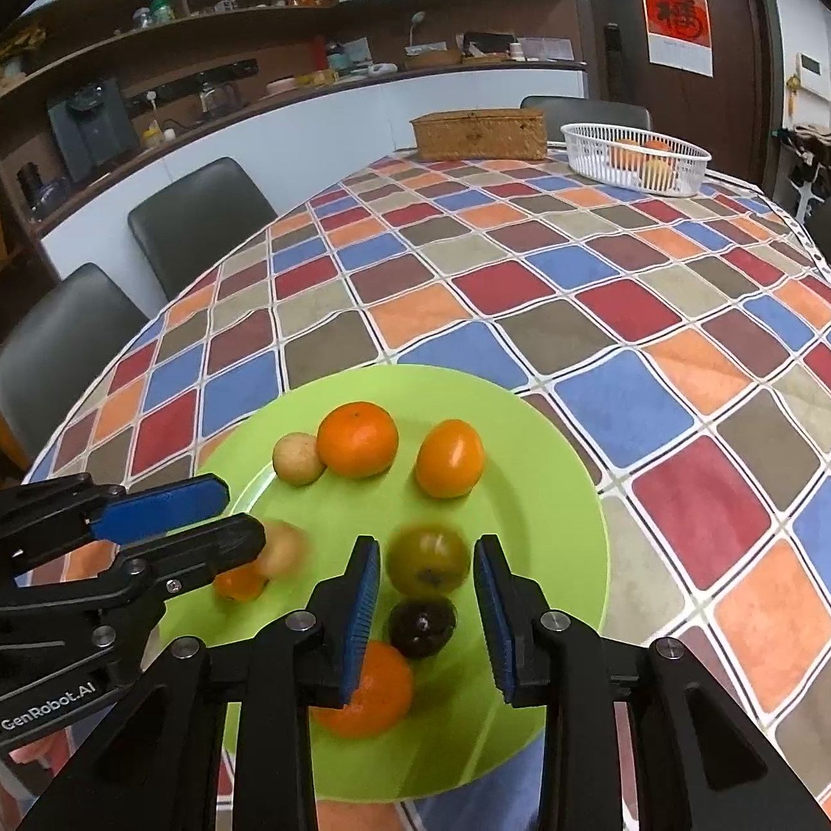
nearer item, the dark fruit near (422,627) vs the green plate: The dark fruit
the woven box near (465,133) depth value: 23 inches
